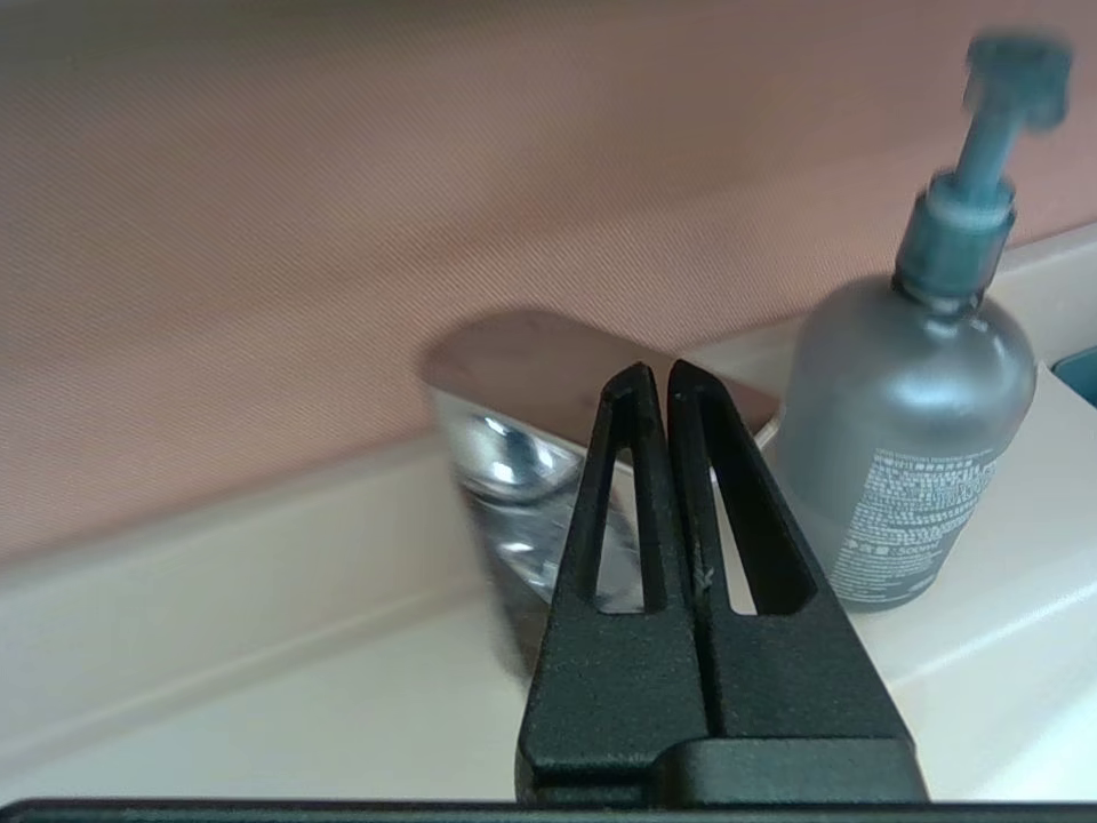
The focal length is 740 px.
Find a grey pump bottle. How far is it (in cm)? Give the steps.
Position in the image: (911, 386)
Endpoints: (868, 277), (1035, 368)
Span in pixels = √((1035 - 868)² + (368 - 277)²) = 190 px
True span ≈ 5.4 cm
Depth = focal length · true span / span in pixels = 740 · 5.4 / 190 = 21.0 cm
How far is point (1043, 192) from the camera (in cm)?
34.9
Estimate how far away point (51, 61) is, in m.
0.184
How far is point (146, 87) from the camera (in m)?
0.196
